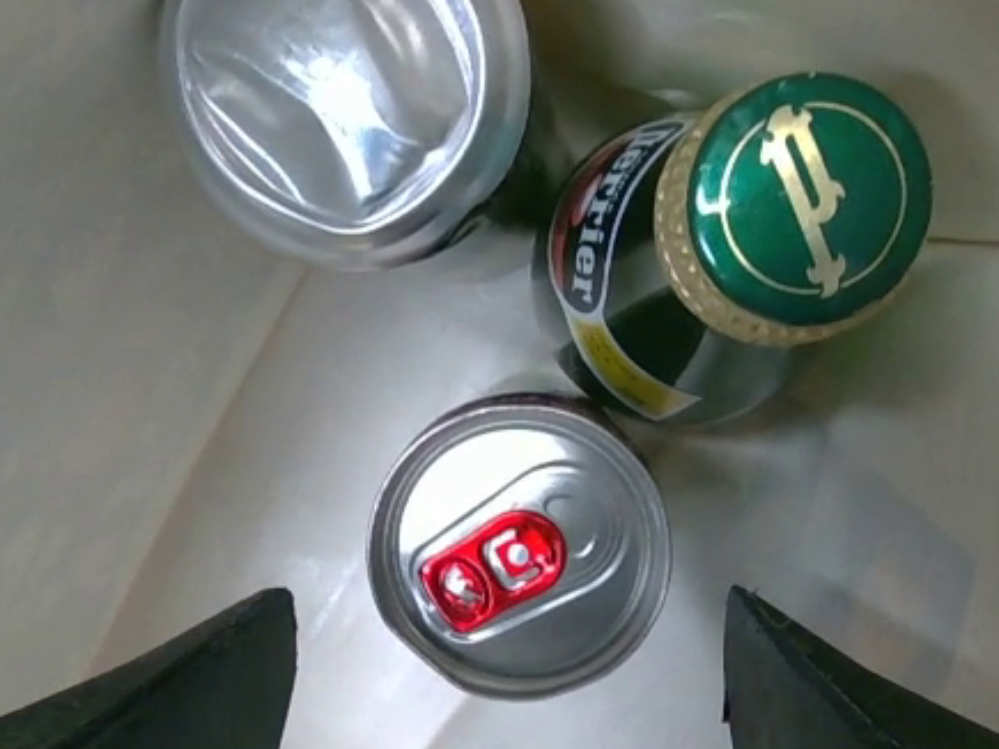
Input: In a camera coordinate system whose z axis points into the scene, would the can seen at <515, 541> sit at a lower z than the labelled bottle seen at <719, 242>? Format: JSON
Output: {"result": "no"}
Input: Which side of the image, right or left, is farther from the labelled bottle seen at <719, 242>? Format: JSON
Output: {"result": "left"}
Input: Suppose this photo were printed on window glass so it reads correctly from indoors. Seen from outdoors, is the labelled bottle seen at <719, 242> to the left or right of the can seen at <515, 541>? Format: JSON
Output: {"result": "left"}
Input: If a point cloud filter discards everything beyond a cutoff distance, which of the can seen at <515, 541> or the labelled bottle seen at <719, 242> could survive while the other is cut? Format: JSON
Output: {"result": "the labelled bottle"}
